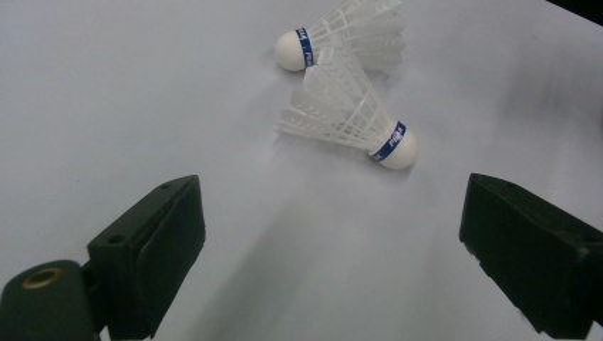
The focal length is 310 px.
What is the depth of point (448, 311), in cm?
14.9
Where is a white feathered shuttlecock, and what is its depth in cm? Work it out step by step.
Position in the image: (364, 20)
Endpoints: (283, 35), (400, 35)
Size in pixels = 400 - 283 = 117 px
True size ≈ 7.5 cm
Depth = focal length * true size / size in pixels = 310 * 7.5 / 117 = 19.9 cm
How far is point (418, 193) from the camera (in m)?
0.183
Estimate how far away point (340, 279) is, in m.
0.150
